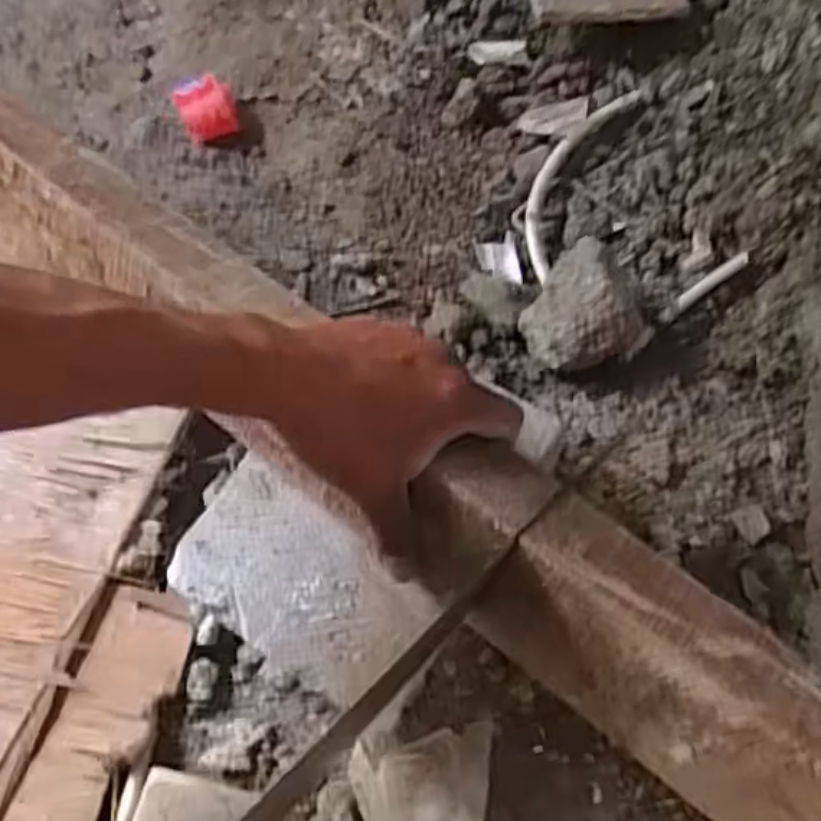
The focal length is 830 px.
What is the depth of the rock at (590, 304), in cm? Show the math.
Edge pixels: (528, 352), (634, 280)
Physical size ≈ 8.6 cm
Size in pixels = √((634 - 528)² + (352 - 280)²) = 128 px
Depth = focal length · physical size / size in pixels = 830 · 8.6 / 128 = 55.8 cm
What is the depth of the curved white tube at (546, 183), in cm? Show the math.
Edge pixels: (639, 89), (535, 276)
Physical size ≈ 16.8 cm
Size in pixels = √((639 - 535)² + (276 - 89)²) = 214 px
Depth = focal length · physical size / size in pixels = 830 · 16.8 / 214 = 65.2 cm
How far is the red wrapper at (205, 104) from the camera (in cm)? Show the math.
Edge pixels: (193, 79), (220, 139)
Physical size ≈ 5.4 cm
Size in pixels = √((220 - 193)² + (139 - 79)²) = 66 px
Depth = focal length · physical size / size in pixels = 830 · 5.4 / 66 = 67.9 cm
